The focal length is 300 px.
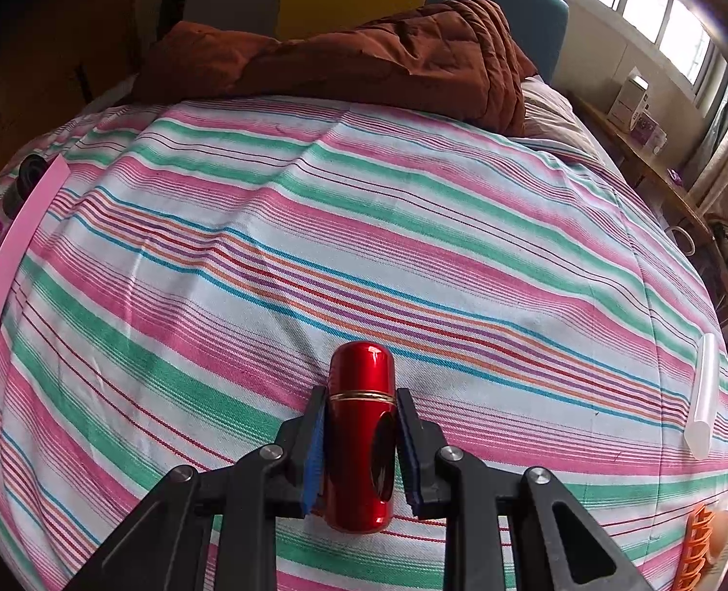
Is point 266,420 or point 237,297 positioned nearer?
point 266,420

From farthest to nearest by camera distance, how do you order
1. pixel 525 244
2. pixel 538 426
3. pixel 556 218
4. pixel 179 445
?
1. pixel 556 218
2. pixel 525 244
3. pixel 538 426
4. pixel 179 445

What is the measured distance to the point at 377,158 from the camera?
0.208m

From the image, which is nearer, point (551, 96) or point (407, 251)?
point (407, 251)

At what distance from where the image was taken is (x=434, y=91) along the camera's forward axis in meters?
0.246

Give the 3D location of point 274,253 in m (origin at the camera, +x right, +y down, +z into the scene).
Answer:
(-0.047, -0.023, 0.151)

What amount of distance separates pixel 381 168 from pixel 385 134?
0.185 feet

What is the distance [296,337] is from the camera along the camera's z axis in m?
0.129

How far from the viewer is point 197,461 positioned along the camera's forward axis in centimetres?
9.2

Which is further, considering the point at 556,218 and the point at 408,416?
the point at 556,218

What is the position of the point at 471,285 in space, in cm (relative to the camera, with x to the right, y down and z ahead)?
(6.0, -0.6, 15.7)

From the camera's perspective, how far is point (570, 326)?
0.497 ft

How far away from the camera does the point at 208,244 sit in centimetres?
14.6

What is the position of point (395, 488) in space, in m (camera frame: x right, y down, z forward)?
(0.013, 0.076, 0.099)

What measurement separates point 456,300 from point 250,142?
0.643 feet

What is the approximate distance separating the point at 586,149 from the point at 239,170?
1.442 ft

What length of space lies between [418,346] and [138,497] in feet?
0.483

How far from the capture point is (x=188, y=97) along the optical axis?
0.245 m

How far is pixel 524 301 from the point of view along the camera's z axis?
0.513 feet

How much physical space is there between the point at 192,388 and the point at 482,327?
141 millimetres

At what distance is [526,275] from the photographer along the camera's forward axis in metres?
0.168

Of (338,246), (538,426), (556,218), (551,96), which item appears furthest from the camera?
(551,96)

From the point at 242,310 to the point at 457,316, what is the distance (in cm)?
10.6
